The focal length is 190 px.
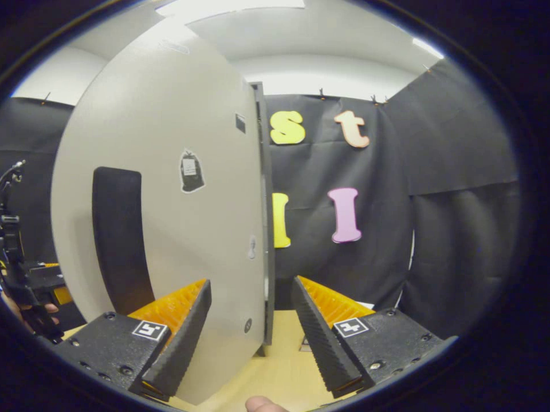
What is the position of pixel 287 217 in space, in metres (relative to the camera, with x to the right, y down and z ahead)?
(0.059, 0.059, 0.854)

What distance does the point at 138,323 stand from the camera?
0.054 meters

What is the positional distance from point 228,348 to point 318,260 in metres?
0.627

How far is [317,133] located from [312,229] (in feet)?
1.912

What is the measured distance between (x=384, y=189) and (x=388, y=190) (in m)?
0.022

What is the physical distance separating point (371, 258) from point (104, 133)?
986 millimetres

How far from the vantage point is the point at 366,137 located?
2.862ft

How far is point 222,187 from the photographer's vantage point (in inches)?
10.06

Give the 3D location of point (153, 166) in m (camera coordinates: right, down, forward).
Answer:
(-0.114, -0.045, 0.144)

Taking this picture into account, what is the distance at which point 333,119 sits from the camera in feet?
3.041

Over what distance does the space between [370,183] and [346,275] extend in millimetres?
521

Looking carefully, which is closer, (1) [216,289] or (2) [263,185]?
(1) [216,289]

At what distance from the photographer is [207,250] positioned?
0.214 m

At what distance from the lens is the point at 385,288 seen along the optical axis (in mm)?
733

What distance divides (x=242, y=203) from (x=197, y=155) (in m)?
0.129

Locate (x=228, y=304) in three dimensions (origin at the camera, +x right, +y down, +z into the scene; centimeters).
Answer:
(-6.8, 17.8, 24.5)

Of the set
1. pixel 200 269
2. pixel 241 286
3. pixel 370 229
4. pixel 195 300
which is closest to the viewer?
pixel 195 300

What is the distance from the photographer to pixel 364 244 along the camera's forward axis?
2.597ft

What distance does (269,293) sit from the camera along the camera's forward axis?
38.2 centimetres

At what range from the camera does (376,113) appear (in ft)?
2.860

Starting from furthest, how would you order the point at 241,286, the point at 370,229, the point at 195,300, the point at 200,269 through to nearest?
the point at 370,229
the point at 241,286
the point at 200,269
the point at 195,300

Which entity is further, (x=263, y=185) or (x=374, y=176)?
(x=374, y=176)

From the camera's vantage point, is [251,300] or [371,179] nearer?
[251,300]
